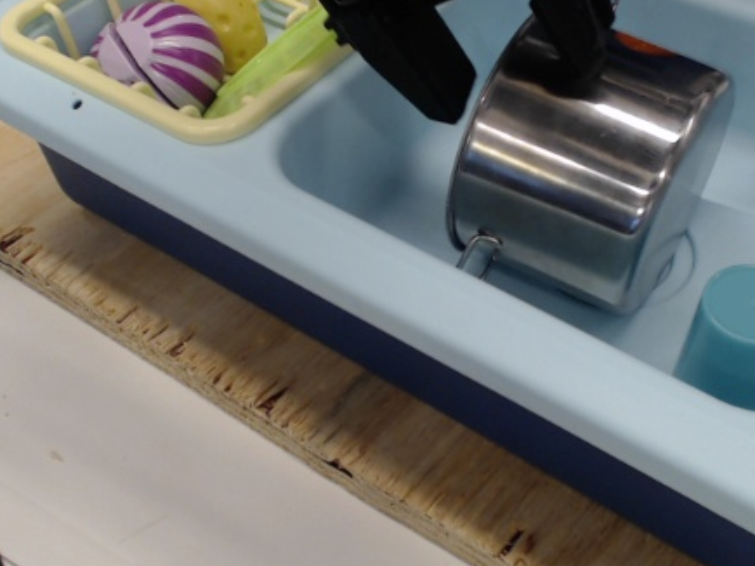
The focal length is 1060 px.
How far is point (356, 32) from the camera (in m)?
0.333
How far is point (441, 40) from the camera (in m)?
0.356
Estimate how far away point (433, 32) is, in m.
0.352
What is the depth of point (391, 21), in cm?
33.1
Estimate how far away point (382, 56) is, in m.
0.337
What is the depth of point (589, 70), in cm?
32.4
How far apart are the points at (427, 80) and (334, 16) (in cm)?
3.7
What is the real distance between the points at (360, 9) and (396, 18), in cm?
1.4
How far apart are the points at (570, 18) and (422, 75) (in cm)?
5.6
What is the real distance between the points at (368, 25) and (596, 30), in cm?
7.1
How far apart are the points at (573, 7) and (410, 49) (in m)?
0.059
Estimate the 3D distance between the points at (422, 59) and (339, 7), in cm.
3.1
